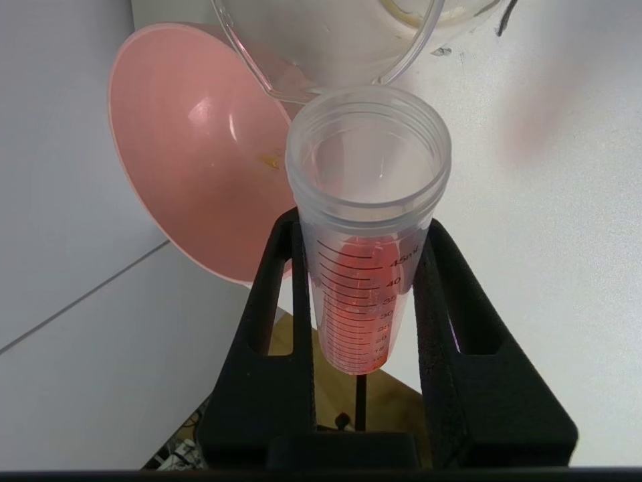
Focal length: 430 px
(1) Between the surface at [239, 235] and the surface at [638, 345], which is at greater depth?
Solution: Farther: the surface at [239, 235]
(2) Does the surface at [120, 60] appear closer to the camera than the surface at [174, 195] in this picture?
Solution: yes
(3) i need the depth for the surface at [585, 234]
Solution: 22.0 centimetres from the camera.
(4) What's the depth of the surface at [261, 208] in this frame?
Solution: Close to 30.6 centimetres.
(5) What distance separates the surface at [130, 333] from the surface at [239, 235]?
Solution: Around 25.5 centimetres.
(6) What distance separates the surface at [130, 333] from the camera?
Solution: 47.3 centimetres.
